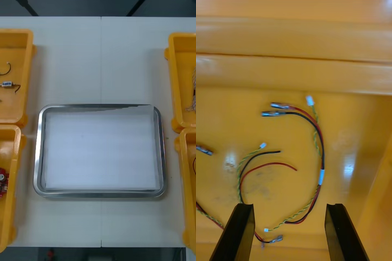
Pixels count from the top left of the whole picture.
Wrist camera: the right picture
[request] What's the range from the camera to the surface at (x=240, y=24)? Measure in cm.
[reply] About 7.0cm
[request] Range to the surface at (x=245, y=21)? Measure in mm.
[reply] About 69mm
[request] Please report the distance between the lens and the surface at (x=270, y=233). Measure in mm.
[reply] About 242mm
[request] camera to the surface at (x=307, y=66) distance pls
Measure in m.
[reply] About 0.076m
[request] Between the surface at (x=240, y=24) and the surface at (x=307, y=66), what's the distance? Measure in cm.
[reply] About 3.5cm
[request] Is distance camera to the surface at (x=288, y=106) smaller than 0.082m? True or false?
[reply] False
